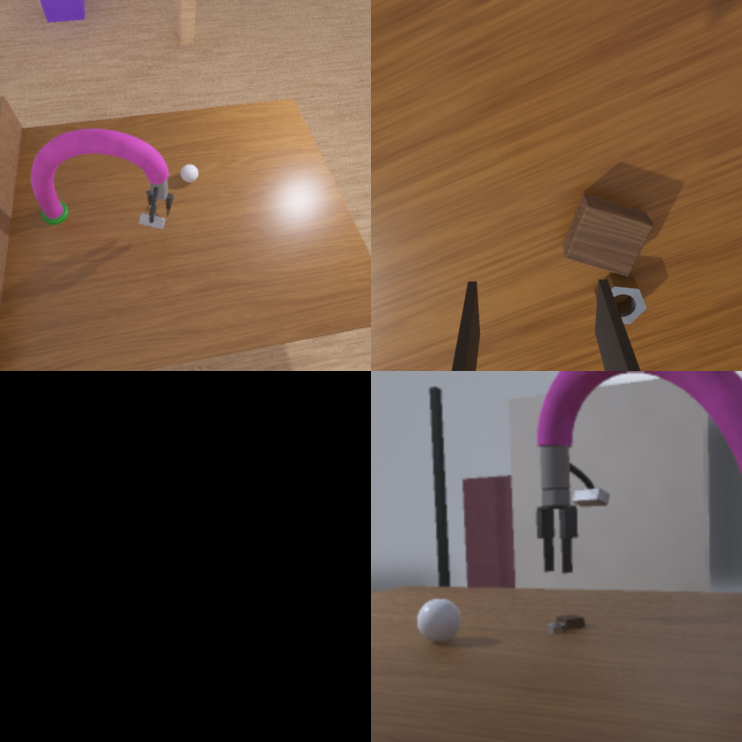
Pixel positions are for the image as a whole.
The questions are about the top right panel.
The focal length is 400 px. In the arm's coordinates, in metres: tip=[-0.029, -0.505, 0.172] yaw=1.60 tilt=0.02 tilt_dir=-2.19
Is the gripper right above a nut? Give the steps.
Nut: pixel (630, 304)
Going straight down, the gripper lands at: (531, 204)
Gap right in the picture ≈ 0.059 m
Gap up in the picture ≈ -0.064 m
Picture right, in the arm's axes = (cos(yaw), sin(yaw)) = (cos(1.60), sin(1.60)) = (-0.029, 1.000)
Picture up, in the arm's axes = (-sin(yaw), cos(yaw)) = (-1.000, -0.029)
Move = gap right × picture right + gap up × picture up = 0.059 × (-0.029, 1.000) + (-0.064) × (-1.000, -0.029) = (0.062, 0.061) m
New position = tip + move = (-0.029, -0.505) + (0.062, 0.061) = (0.033, -0.444) m
Length of the move = √(0.062² + 0.061²) = 0.087 m
Lined up (within 0.02 m)? 0.087 ≥ 0.02, so no
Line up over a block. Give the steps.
Block: pixel (606, 235)
Going straight down, the gripper lands at: (531, 204)
Gap right in the picture ≈ 0.040 m
Gap up in the picture ≈ -0.010 m
Picture right, in the arm's axes = (cos(yaw), sin(yaw)) = (cos(1.60), sin(1.60)) = (-0.029, 1.000)
Picture up, in the arm's axes = (-sin(yaw), cos(yaw)) = (-1.000, -0.029)
Move = gap right × picture right + gap up × picture up = 0.040 × (-0.029, 1.000) + (-0.010) × (-1.000, -0.029) = (0.009, 0.040) m
New position = tip + move = (-0.029, -0.505) + (0.009, 0.040) = (-0.020, -0.465) m
Length of the move = √(0.009² + 0.040²) = 0.041 m
Lined up already (within 0.02 m)? 0.041 ≥ 0.02, so no
